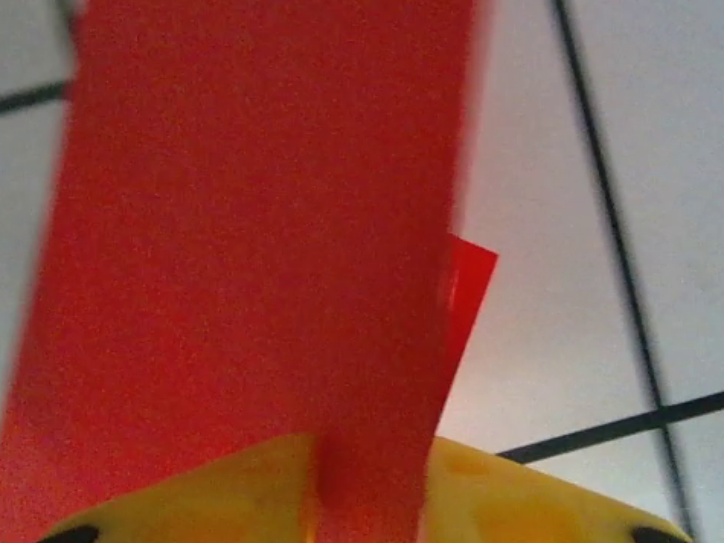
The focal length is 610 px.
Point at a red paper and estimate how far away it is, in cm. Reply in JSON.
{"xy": [244, 261], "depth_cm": 12.3}
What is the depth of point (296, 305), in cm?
12.3
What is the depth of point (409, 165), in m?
0.121
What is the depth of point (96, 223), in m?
0.124
